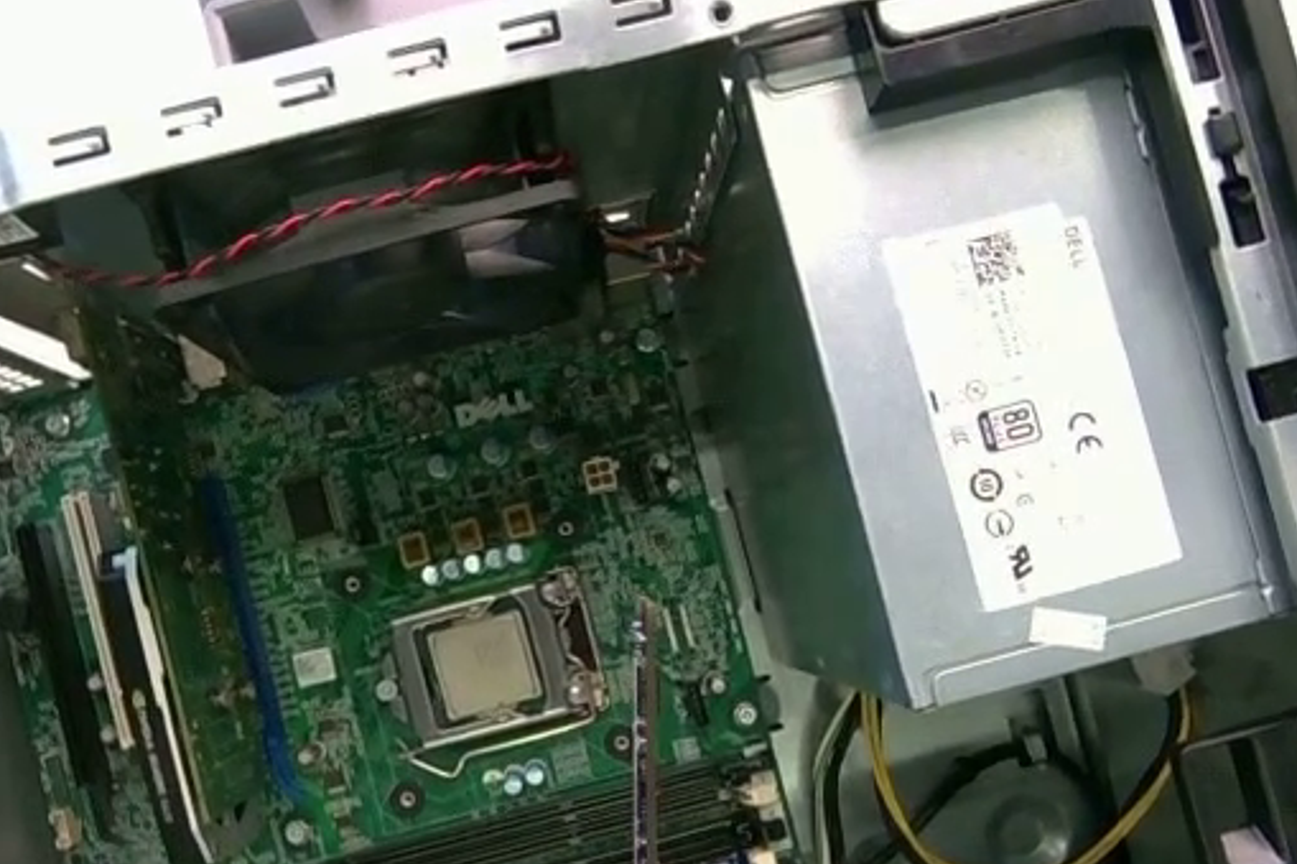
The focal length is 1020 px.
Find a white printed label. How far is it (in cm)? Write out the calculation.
Pixel: (1028, 398)
Opposite edges: (981, 222), (1085, 587)
Span in the image = sqrt((1085 - 981)^2 + (587 - 222)^2) = 380 px
Actual span ≈ 7.7 cm
Depth = focal length * actual span / span in the image = 1020 * 7.7 / 380 = 20.7 cm
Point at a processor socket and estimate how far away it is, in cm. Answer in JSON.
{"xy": [480, 666], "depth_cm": 33.9}
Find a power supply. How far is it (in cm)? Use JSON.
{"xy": [870, 556], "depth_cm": 20.6}
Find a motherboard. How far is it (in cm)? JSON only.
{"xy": [615, 493], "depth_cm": 34.6}
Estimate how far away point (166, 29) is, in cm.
35.3
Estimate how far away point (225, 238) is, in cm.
20.5
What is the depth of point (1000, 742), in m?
0.354
